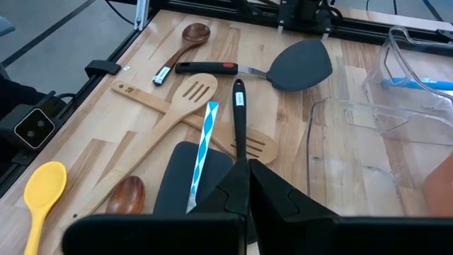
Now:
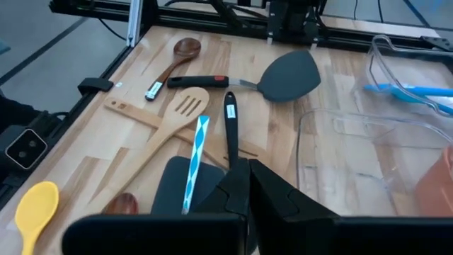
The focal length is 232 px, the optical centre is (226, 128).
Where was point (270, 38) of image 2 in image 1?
[280, 26]
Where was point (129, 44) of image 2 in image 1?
[137, 28]
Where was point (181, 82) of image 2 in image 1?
[189, 68]
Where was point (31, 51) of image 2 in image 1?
[36, 33]
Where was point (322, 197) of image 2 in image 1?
[329, 189]
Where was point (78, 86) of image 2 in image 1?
[86, 68]
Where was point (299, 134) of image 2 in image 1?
[311, 123]
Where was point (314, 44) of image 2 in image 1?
[326, 34]
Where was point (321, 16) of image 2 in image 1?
[334, 6]
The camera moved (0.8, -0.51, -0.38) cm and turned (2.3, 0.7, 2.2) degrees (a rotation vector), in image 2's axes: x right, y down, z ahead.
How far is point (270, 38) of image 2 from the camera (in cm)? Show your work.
In image 1: (280, 26)
Lens distortion: small
Corrected for the turn = (280, 26) rotated by (-2.3, -0.7, -2.2) degrees = (272, 35)
Shift in y = 35 - 38 = -3 px, too small to triangulate
Depth by eye ≈ 55.5 cm
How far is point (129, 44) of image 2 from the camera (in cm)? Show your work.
In image 1: (137, 28)
Lens distortion: small
Corrected for the turn = (137, 28) rotated by (-2.3, -0.7, -2.2) degrees = (132, 42)
Shift in x = 132 - 129 = 3 px, too small to triangulate
Depth by eye ≈ 53.6 cm
